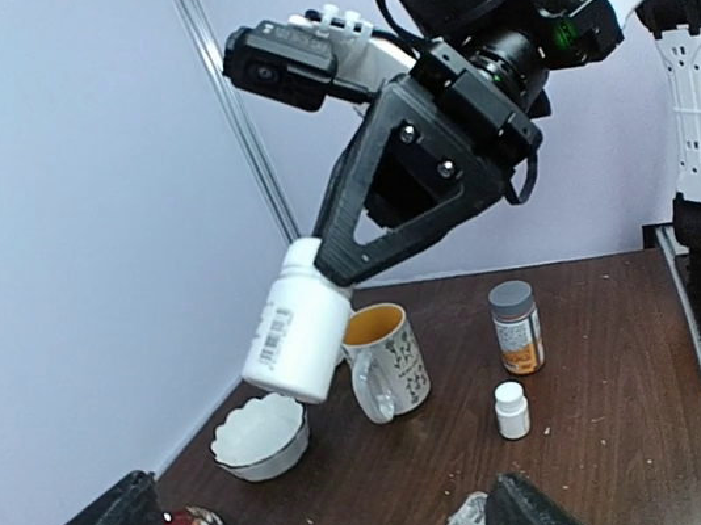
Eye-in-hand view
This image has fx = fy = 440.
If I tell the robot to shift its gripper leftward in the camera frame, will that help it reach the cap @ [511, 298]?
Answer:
no
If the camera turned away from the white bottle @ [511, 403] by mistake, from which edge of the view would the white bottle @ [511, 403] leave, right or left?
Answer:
right
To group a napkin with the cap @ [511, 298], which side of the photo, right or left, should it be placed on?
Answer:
right
